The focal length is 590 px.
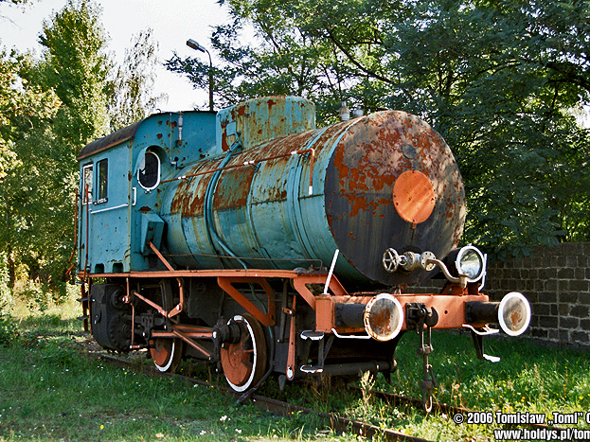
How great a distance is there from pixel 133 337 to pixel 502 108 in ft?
23.1

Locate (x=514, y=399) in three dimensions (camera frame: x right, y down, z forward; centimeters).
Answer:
(239, 195, 635)

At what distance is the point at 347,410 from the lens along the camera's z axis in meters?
5.89

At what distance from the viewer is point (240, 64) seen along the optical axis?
59.8ft

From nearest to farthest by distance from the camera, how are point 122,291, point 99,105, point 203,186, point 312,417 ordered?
point 312,417, point 203,186, point 122,291, point 99,105

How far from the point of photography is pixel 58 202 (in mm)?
21775

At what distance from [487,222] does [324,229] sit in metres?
5.06

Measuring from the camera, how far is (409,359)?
8873 millimetres

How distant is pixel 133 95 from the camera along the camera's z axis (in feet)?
87.1

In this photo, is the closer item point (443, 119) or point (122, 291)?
point (122, 291)

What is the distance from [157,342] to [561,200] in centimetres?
743

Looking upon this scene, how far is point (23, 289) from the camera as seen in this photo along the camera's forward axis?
74.1 feet

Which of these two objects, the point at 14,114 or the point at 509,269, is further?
the point at 14,114

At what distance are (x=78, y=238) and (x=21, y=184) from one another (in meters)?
13.9

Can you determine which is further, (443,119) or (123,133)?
(443,119)

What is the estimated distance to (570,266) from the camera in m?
9.50

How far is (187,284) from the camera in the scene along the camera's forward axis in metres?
7.75

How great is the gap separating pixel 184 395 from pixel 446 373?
340cm

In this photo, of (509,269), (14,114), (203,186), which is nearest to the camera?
(203,186)

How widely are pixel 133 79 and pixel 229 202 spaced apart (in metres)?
22.0

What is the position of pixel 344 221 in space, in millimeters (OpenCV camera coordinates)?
(453, 9, 5383)

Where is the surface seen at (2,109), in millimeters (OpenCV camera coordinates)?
(-8428, -3220, 17096)

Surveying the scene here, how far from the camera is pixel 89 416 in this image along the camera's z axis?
19.5 ft
